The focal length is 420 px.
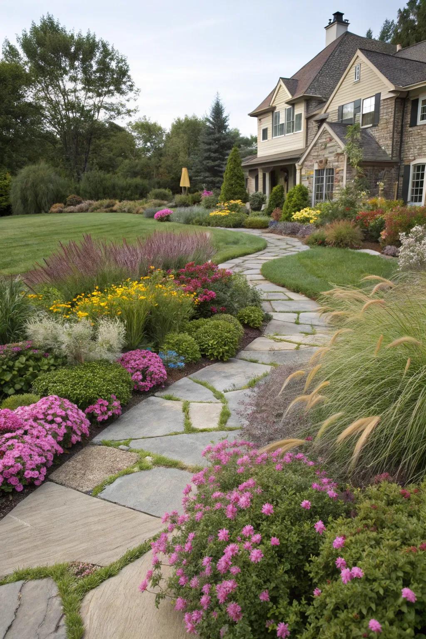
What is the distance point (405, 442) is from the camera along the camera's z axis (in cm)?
206

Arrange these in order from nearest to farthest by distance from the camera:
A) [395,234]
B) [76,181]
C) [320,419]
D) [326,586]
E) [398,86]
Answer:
[326,586]
[320,419]
[395,234]
[398,86]
[76,181]

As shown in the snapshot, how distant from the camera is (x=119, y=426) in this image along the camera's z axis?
10.6 ft

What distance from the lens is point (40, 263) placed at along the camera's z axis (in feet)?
28.6

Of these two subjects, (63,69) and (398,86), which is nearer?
(398,86)

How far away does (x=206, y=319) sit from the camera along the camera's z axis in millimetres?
5312

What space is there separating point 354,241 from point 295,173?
1264cm

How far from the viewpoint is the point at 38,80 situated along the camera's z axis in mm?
32188

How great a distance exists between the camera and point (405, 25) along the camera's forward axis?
3111cm

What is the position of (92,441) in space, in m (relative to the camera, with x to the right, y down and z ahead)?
(-0.87, 0.88, 3.04)

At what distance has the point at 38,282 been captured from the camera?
17.5 ft

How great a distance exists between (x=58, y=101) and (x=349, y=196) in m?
28.8

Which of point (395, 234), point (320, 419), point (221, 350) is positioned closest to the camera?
point (320, 419)

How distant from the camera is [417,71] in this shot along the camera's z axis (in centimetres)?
1614

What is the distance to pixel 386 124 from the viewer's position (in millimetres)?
15711

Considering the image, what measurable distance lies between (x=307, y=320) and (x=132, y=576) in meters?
4.52

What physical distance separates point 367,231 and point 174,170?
27.1m

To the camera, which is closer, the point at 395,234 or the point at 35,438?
the point at 35,438

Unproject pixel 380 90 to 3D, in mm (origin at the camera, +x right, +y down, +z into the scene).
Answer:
(6178, -8449, 15617)

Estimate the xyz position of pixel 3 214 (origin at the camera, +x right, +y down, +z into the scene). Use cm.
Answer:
(-1217, -612, 2455)

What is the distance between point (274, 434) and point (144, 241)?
218 inches

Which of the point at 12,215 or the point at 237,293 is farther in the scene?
the point at 12,215

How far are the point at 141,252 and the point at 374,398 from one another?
4674 millimetres
